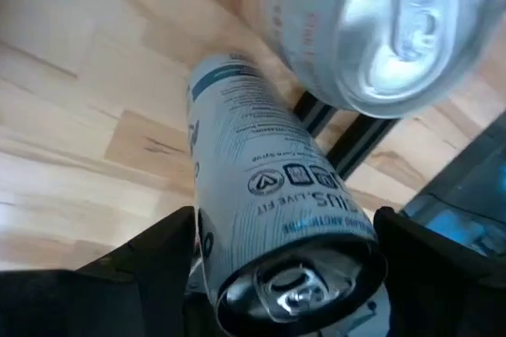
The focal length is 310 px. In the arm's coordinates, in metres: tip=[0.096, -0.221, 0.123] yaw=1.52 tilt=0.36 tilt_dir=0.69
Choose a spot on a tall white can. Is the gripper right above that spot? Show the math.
Tall white can: at (263, 188)
Spot straight below the gripper: (287, 221)
Gap right in the picture ≈ -0.010 m
Gap up in the picture ≈ 0.022 m
Picture right, in the arm's axes = (cos(yaw), sin(yaw)) = (cos(1.52), sin(1.52)) = (0.051, 0.999)
Picture up, in the arm's axes = (-sin(yaw), cos(yaw)) = (-0.999, 0.051)
Move = gap right × picture right + gap up × picture up = -0.010 × (0.051, 0.999) + 0.022 × (-0.999, 0.051) = (-0.022, -0.009) m
Goal = tip + move = (0.096, -0.221) + (-0.022, -0.009) = (0.074, -0.230) m
Length of the move = √((-0.022)² + (-0.009)²) = 0.024 m
Lined up (within 0.02 m)? 0.024 ≥ 0.02, so no
